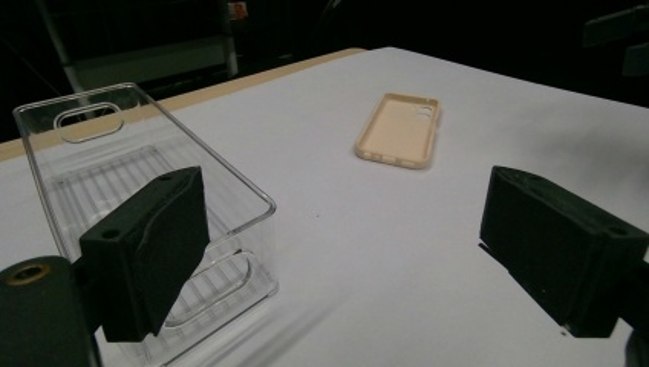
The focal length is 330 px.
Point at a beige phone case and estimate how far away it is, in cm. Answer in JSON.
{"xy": [397, 133], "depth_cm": 40.3}
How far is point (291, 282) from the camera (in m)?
0.231
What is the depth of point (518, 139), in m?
0.399
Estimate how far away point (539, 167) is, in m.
0.354
